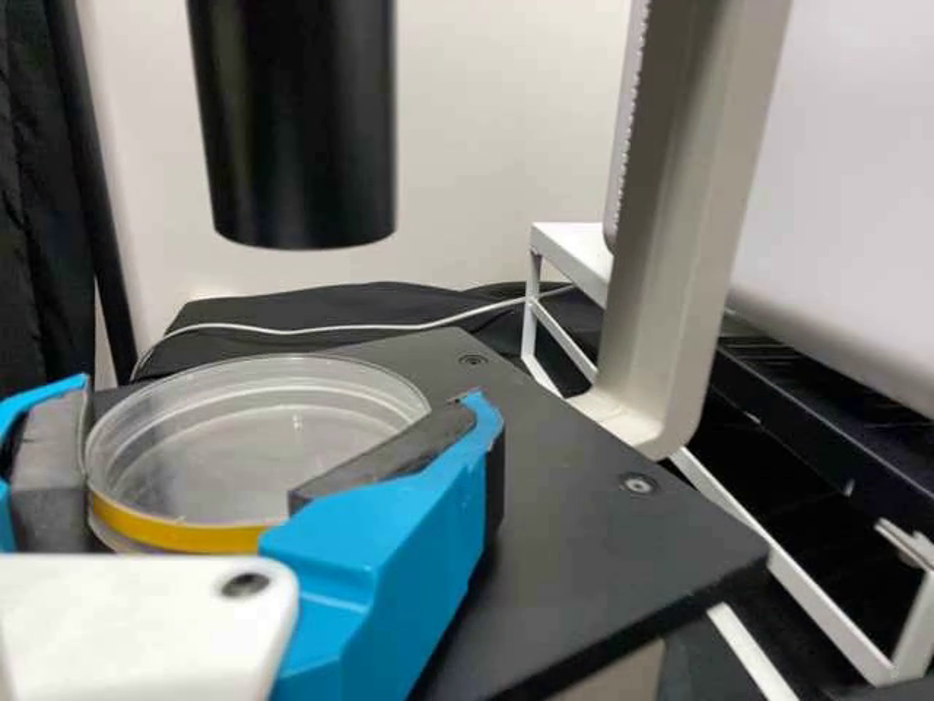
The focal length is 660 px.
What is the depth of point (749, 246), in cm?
36.6
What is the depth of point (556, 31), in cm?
92.3
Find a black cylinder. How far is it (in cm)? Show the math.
Position in the image: (296, 91)
Edge pixels: (201, 124), (392, 122)
Apparent span = √((392 − 201)² + (124 − 122)²) = 191 px
Physical span ≈ 4.2 cm
Distance from the camera = focal length × physical span / apparent span = 660 × 4.2 / 191 = 14.5 cm
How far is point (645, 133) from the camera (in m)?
0.228
